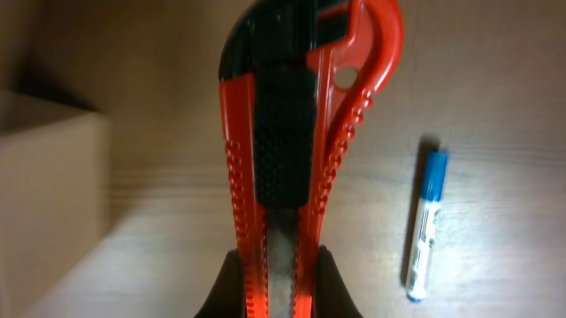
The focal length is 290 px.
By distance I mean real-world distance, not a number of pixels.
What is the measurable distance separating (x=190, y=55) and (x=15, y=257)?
18.2 cm

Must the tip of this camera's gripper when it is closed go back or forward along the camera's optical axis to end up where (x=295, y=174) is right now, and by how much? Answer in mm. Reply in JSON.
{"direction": "back", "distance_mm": 28}

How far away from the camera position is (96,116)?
234 millimetres

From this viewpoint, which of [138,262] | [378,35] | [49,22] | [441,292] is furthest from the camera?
[138,262]

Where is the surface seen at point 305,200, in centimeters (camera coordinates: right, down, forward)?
(0.6, 1.0, 6.9)

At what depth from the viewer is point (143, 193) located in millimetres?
255

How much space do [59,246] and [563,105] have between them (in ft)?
1.260

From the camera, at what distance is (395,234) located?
239 millimetres

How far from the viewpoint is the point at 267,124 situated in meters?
0.063

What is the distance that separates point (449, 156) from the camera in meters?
0.211

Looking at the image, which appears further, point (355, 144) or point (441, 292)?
point (441, 292)

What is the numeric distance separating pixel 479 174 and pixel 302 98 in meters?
0.212

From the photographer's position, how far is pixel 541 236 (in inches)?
8.88

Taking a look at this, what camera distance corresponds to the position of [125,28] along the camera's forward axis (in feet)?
0.679

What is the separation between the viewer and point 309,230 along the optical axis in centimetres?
7.2

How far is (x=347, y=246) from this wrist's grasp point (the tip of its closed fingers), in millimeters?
170

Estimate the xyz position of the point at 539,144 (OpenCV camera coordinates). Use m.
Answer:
(0.184, -0.010, 0.201)

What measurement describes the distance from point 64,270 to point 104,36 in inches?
7.78

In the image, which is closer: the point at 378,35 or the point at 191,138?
the point at 378,35

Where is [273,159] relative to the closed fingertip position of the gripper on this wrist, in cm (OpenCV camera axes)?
(-0.1, -3.5, -2.9)

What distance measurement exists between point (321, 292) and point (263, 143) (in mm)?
36

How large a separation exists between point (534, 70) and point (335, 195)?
157 millimetres

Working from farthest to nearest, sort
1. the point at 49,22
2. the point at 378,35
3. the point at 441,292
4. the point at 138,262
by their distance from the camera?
the point at 138,262
the point at 441,292
the point at 49,22
the point at 378,35

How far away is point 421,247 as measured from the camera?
0.742 feet

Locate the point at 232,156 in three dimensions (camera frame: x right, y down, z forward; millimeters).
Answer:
(-11, 0, 68)

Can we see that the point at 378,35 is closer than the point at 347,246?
Yes

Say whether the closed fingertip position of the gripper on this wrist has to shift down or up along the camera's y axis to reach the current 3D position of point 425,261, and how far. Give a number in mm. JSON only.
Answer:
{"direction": "down", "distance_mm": 48}
